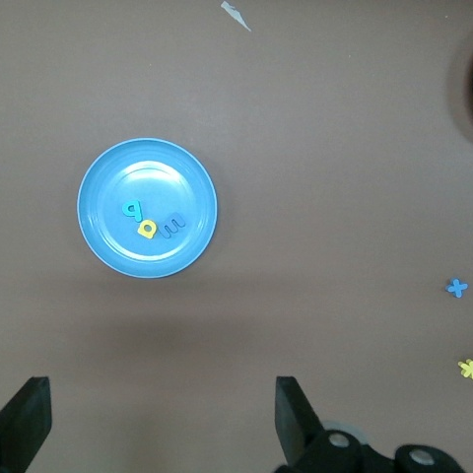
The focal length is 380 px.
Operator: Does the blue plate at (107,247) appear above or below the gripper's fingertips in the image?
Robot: The blue plate at (107,247) appears above the gripper's fingertips in the image.
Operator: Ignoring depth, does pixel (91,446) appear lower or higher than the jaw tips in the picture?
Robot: Pixel (91,446) is lower in the picture.
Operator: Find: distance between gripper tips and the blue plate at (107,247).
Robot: Something like 41.0 cm.
